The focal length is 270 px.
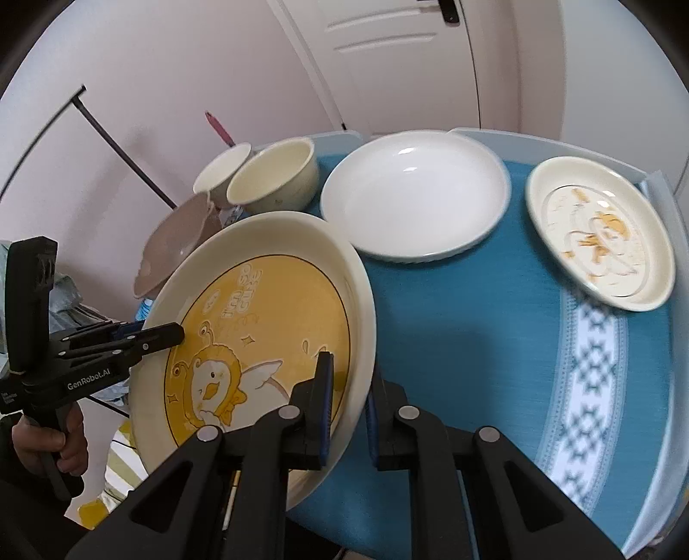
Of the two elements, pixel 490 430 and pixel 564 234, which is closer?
pixel 490 430

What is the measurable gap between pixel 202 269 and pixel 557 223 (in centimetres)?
31.6

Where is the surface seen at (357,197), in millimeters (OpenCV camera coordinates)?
(12, -99, 262)

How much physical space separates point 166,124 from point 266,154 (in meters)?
0.674

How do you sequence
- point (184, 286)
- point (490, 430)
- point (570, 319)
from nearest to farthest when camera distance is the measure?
point (490, 430)
point (570, 319)
point (184, 286)

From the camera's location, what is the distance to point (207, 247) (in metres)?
0.192

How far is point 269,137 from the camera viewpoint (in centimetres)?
97.7

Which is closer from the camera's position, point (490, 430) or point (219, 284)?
point (490, 430)

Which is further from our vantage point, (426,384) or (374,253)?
(374,253)

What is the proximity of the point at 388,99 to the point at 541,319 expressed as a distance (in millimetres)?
1316

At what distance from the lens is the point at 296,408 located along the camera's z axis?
7.9 cm

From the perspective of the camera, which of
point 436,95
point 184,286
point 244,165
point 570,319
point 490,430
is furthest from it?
point 436,95

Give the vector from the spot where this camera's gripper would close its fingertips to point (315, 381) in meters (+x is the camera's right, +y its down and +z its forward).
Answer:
(-0.013, -0.003, -0.033)

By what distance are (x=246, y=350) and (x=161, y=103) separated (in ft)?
3.044

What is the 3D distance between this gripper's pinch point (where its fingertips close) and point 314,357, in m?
0.024

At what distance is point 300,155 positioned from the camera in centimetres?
29.3

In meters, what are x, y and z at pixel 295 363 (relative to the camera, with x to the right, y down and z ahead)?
(-0.029, 0.041, 0.148)

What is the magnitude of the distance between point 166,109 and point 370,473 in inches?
40.79

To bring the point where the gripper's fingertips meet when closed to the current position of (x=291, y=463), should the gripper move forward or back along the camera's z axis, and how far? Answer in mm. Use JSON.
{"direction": "back", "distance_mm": 63}

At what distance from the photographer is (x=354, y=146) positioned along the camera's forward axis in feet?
1.001

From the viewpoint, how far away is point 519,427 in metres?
0.139

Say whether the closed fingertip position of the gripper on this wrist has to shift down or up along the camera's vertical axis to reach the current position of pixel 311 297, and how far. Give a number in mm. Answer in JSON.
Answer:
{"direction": "up", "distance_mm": 34}

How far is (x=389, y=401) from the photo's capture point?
8.4cm

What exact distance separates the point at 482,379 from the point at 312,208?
24.6 cm

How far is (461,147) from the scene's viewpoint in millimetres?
229

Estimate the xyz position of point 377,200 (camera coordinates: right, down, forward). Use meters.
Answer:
(0.032, -0.094, 0.257)

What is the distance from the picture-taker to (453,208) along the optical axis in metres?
0.224
